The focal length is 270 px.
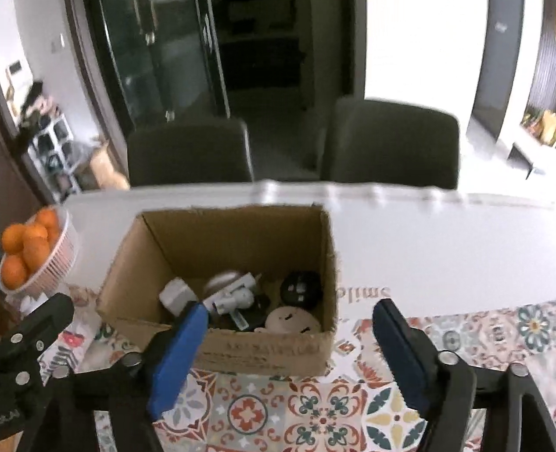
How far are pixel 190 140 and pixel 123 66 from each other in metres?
1.208

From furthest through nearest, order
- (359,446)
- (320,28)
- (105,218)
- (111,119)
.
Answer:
(111,119), (320,28), (105,218), (359,446)

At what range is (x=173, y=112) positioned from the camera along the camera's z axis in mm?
1455

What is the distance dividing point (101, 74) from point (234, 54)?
6.048ft

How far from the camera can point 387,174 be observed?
674 mm

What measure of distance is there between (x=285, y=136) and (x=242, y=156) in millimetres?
1690

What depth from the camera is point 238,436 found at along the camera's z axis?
0.251 m

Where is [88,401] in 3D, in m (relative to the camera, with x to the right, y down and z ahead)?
(-0.065, 0.058, 0.060)

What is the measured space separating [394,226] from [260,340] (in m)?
0.357

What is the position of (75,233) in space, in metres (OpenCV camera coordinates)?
(-0.477, 0.014, 0.505)

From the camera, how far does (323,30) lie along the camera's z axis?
1.120 metres

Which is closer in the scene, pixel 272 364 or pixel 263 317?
pixel 272 364

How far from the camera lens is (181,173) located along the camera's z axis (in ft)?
2.101

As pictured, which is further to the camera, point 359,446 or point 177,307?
point 177,307

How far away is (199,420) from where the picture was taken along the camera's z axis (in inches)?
10.49

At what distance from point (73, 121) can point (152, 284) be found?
1791 millimetres

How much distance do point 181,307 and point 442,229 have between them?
1.522ft

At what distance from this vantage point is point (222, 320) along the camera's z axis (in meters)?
0.336

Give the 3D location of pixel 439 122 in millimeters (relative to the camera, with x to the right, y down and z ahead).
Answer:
(422, -276, 584)

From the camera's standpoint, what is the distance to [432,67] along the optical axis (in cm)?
97.3

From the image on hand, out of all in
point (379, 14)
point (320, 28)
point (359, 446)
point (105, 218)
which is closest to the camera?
point (359, 446)

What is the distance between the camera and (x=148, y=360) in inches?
2.97

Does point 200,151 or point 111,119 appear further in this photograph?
point 111,119
